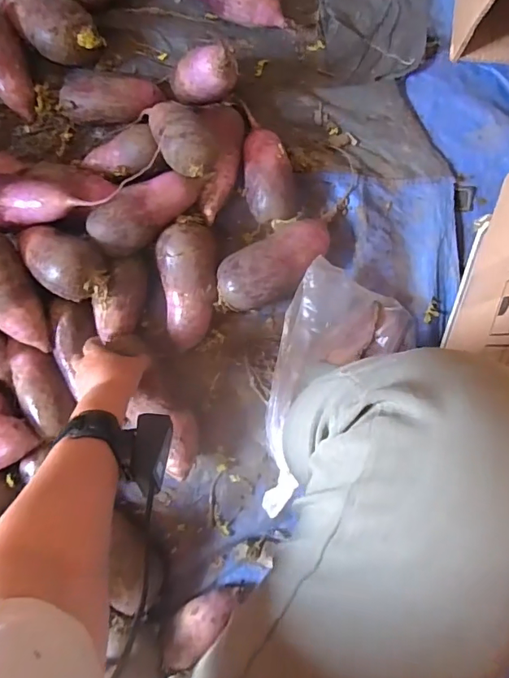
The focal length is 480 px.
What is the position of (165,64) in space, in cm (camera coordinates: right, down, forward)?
(-13.0, -40.3, 66.6)

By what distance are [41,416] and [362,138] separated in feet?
1.862

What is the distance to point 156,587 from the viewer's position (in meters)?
0.632

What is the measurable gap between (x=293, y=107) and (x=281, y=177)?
130mm

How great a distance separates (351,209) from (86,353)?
0.389 metres

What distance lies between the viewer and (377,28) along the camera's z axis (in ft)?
2.054

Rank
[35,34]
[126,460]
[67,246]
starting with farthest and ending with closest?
[35,34] > [67,246] > [126,460]

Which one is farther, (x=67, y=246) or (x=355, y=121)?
(x=355, y=121)

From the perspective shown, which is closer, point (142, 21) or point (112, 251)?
point (112, 251)

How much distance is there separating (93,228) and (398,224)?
0.402 metres

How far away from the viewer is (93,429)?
423mm

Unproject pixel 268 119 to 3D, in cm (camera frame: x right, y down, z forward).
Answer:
(2.1, -31.4, 65.1)

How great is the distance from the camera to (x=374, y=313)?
61.0 cm

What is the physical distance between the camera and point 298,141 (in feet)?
2.127

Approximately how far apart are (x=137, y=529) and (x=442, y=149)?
653 millimetres

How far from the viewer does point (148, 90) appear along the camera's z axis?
2.101 feet

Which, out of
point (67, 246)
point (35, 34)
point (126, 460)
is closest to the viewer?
point (126, 460)

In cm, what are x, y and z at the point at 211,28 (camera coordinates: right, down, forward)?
(-6.3, -46.2, 66.6)

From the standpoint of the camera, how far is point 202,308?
0.622 m

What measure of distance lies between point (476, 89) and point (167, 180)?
444mm

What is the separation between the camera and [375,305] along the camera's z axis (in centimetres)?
61.3

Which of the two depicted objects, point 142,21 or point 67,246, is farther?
point 142,21

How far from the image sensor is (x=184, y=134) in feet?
1.762
